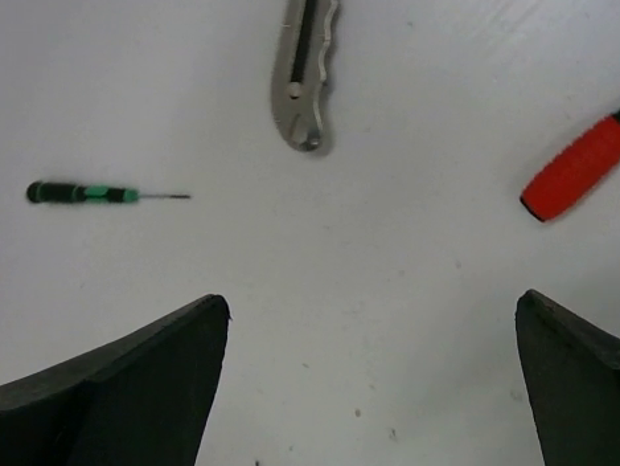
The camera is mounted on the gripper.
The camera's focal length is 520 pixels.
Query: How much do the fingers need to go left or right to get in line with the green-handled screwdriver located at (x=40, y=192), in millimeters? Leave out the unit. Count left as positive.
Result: +255
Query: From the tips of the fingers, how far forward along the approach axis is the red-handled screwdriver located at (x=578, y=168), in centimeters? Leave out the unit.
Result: 9.5
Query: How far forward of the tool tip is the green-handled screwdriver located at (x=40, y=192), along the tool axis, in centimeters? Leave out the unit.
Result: 19.6
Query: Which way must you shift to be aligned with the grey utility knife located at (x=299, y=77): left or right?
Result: left
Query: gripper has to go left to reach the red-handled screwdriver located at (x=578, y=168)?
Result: no
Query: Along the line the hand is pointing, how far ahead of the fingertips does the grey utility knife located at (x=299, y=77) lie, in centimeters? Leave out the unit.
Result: 17.2
